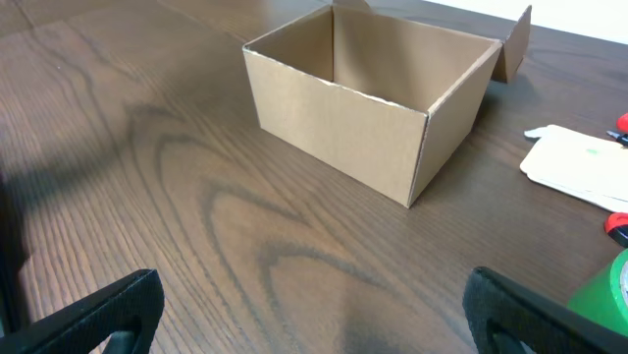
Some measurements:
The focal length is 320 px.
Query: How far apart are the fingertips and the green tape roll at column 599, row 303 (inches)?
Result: 7.5 inches
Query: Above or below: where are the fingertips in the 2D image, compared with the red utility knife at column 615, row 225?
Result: below
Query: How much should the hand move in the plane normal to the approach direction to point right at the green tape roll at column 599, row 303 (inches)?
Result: 6.5 inches to the right and 2.8 inches down
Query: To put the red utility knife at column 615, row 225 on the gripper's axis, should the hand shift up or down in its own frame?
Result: down
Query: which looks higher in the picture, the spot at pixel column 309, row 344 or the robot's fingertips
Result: the robot's fingertips
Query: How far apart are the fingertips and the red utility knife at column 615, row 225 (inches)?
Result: 10.9 inches
